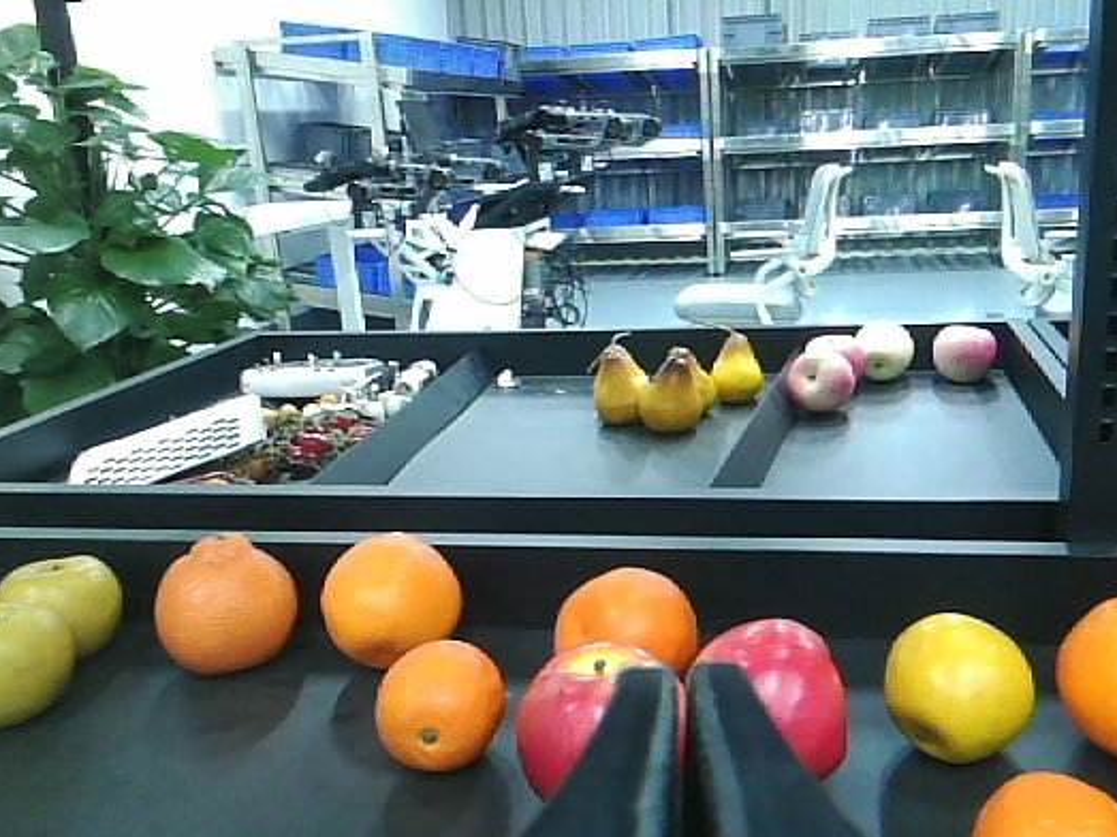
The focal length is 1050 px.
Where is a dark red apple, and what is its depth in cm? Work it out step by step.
Position in the image: (787, 660)
Edges: (733, 628), (846, 731)
Size in the image = √((846 - 733)² + (731 - 628)²) = 153 px
Real size ≈ 8.2 cm
Distance = focal length · real size / size in the image = 1050 · 8.2 / 153 = 56.3 cm
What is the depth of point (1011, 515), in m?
0.824
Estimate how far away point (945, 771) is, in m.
0.607
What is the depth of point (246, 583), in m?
0.739
